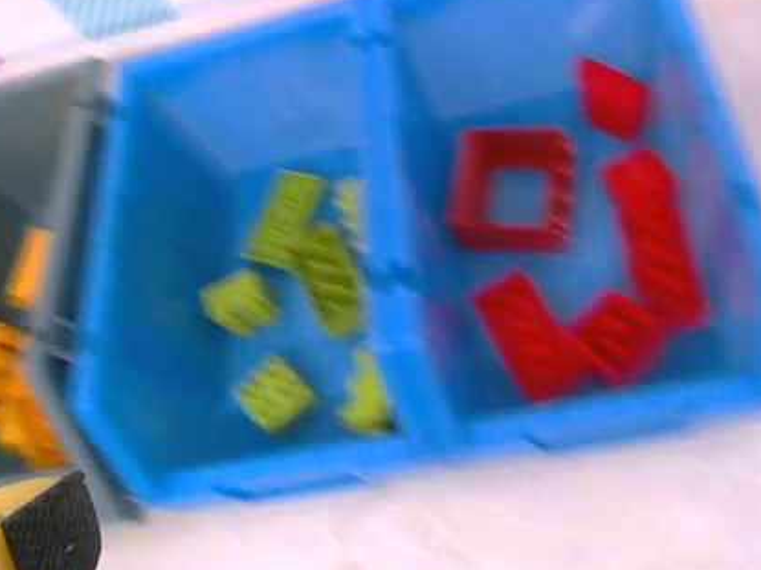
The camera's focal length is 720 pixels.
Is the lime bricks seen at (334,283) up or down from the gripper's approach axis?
down
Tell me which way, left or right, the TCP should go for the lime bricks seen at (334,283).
left
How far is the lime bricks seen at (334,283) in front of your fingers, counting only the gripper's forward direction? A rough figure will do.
about 295 mm
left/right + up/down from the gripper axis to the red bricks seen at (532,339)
46 mm right, 133 mm down
